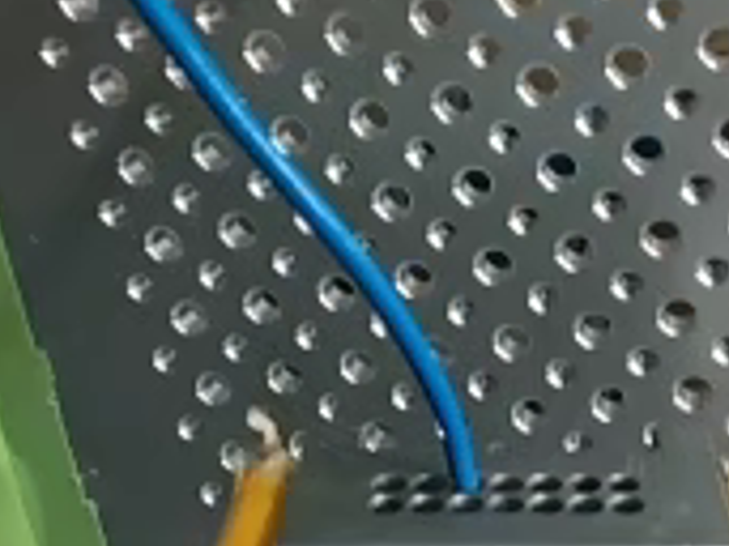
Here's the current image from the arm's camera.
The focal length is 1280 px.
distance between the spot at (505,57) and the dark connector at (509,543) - 18.7cm.
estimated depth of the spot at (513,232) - 29.7cm.
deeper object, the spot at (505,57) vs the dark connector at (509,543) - The spot at (505,57).
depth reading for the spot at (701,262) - 28.8cm.
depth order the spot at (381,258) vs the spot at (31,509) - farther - The spot at (31,509).
